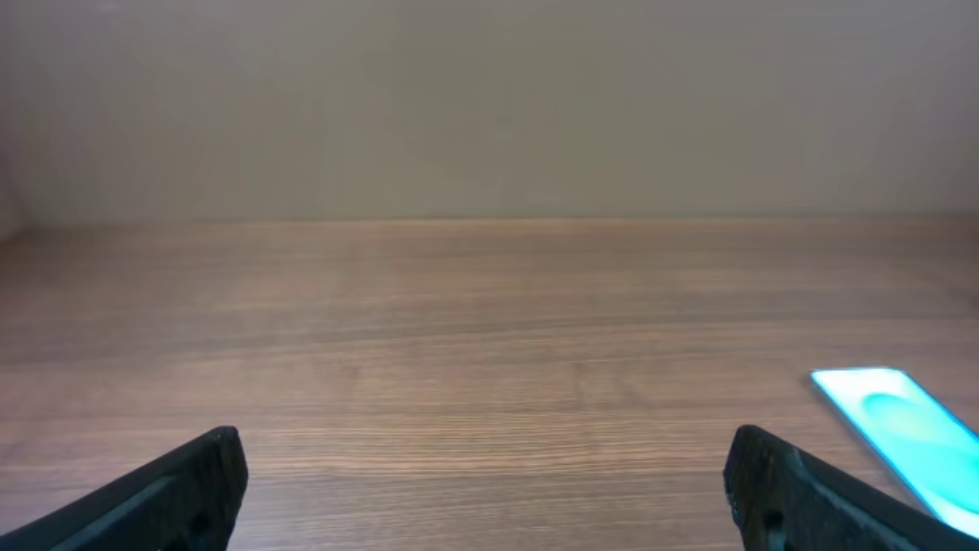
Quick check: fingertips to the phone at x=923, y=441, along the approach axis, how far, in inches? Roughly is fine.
6 in ahead.

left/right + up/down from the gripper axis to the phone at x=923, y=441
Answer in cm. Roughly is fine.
It's 27 cm to the right and 16 cm down in the gripper's frame.

